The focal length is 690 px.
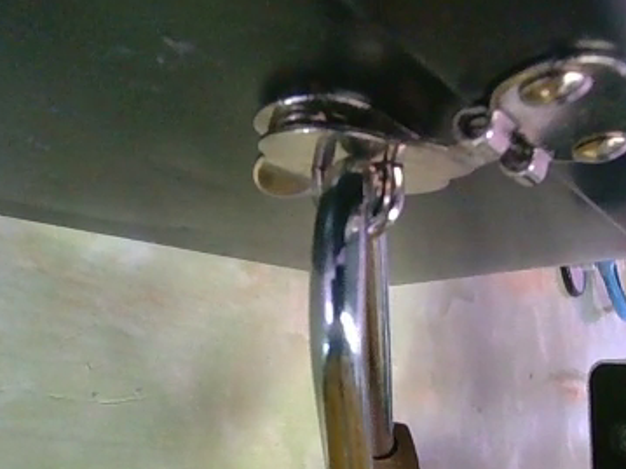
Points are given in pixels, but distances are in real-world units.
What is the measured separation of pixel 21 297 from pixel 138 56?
0.196 ft

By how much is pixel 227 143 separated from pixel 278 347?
8.3 cm

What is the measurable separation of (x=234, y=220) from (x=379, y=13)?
63 mm

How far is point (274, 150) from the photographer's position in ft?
0.206

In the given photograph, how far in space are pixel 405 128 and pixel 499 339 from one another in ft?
0.698

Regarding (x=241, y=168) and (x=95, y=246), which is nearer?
(x=241, y=168)

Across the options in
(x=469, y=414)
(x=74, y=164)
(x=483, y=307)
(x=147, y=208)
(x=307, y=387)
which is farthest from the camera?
(x=483, y=307)

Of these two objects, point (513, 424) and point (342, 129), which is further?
point (513, 424)

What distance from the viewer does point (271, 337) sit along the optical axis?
14.5 cm

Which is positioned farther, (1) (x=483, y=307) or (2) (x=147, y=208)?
(1) (x=483, y=307)

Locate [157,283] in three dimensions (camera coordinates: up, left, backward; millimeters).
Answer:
(-9, 27, -121)

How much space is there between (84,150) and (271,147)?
0.022 metres

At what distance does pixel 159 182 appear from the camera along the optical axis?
3.28 inches

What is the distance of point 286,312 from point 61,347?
0.185 ft

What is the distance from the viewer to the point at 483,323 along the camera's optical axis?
0.815ft

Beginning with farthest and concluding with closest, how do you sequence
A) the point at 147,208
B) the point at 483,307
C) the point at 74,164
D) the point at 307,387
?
1. the point at 483,307
2. the point at 307,387
3. the point at 147,208
4. the point at 74,164

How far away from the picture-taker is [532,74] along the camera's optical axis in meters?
0.051

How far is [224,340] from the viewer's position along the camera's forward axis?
0.133 m

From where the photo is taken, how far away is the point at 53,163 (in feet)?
0.247

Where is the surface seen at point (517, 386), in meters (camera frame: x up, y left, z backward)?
(-0.062, -0.083, -0.270)

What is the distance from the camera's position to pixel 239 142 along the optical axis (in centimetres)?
6.9

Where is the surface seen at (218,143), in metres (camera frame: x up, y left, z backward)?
(0.009, 0.009, -0.070)

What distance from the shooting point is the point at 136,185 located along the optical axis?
8.4 centimetres
